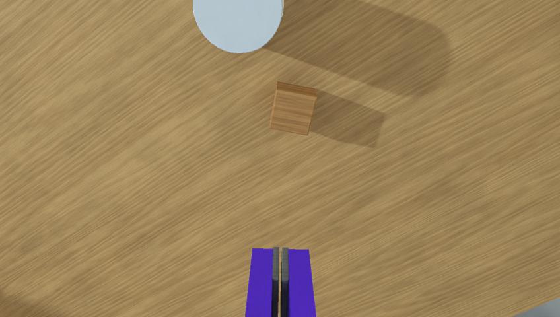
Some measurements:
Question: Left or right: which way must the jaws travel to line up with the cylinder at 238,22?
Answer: I'd say left.

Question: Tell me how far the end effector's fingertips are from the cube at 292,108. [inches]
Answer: I estimate 6.4 inches.

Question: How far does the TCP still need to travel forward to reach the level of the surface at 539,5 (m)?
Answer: Approx. 0.187 metres.

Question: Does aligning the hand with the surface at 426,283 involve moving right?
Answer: yep

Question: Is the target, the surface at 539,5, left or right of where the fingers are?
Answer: Right, I think.

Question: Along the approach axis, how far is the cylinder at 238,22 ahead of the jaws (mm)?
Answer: Approximately 128 millimetres.

